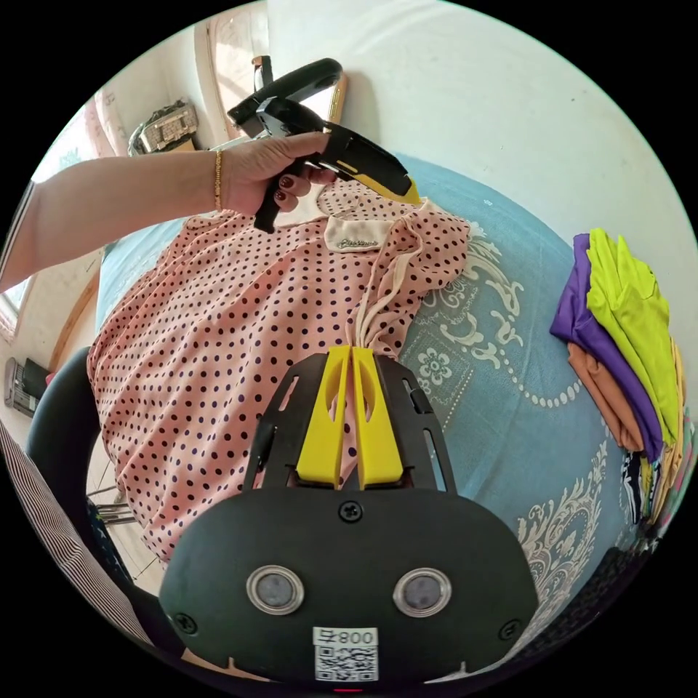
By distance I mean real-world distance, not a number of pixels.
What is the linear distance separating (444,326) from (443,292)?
50 mm

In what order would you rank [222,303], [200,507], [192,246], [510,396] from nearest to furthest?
1. [200,507]
2. [510,396]
3. [222,303]
4. [192,246]

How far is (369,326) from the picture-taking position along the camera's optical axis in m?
0.197

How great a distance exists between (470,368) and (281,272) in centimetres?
25.4

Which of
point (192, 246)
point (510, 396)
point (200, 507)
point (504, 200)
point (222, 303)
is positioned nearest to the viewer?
point (200, 507)

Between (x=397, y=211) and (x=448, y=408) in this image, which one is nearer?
(x=448, y=408)

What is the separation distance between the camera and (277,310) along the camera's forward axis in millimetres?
207

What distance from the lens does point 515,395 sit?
0.591ft

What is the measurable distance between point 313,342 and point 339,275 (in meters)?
0.092

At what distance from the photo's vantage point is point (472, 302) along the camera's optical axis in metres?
0.228

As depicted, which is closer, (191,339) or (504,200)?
(191,339)

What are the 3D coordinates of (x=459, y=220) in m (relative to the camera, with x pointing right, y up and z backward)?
(0.174, 0.217, -0.261)

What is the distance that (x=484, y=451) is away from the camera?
0.526 ft

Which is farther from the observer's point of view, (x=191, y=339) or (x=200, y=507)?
(x=191, y=339)

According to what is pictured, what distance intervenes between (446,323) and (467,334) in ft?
0.092

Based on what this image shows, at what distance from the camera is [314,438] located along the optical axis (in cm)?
6.9

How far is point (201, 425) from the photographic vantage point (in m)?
0.170

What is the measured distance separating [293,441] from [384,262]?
228mm

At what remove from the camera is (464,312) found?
22.3 centimetres

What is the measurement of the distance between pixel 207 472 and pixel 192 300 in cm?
22.7

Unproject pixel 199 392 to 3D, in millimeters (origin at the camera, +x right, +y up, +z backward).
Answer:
(-166, -41, -183)

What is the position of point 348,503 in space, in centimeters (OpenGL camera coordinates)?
(-0.1, -4.1, -4.7)

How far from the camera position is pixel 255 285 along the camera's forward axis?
0.737ft
